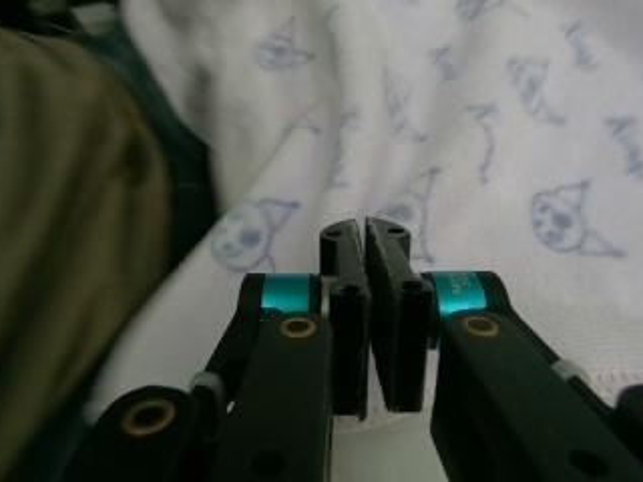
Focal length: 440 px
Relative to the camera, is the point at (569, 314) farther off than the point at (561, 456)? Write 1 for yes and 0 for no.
1
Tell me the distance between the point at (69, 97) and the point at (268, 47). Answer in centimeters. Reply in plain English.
The estimated distance from the point at (268, 47) to the point at (69, 97) is 13.0 cm.
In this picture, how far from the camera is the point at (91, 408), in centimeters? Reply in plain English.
The distance between the lens and the point at (91, 408) is 20.8 cm.
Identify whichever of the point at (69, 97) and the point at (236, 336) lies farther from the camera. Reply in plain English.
Out of the point at (69, 97) and the point at (236, 336), the one further from the camera is the point at (69, 97).
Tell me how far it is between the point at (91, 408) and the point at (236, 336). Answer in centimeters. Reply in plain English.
The segment joining the point at (91, 408) and the point at (236, 336) has a length of 17.3 cm.
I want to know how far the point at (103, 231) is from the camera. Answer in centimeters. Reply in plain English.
Measured from the camera, the point at (103, 231) is 23.9 cm away.
